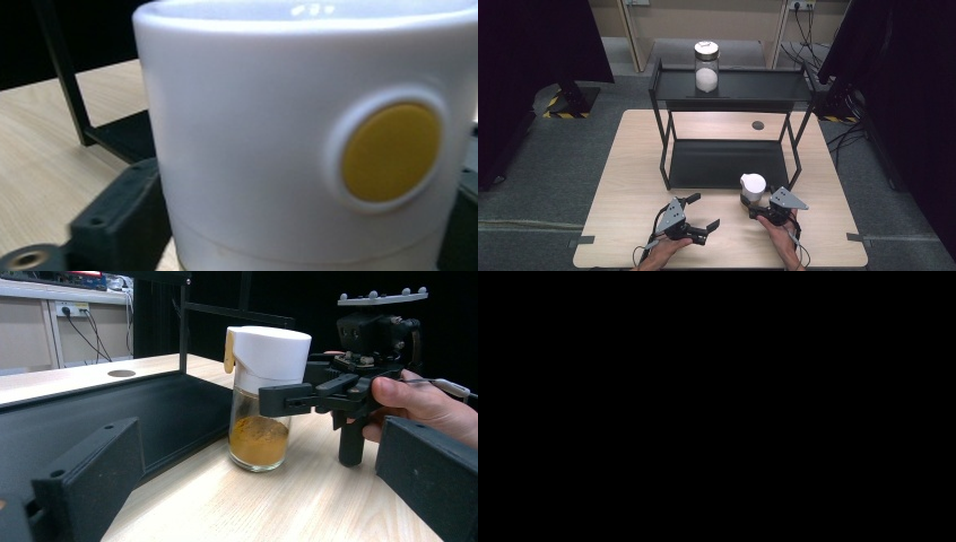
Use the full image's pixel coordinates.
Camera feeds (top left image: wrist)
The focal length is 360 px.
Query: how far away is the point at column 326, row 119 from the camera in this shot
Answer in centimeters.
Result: 4.8
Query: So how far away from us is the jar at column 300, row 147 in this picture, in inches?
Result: 2.0
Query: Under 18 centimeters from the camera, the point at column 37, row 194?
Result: no
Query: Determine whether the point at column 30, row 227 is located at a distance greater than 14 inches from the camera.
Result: no
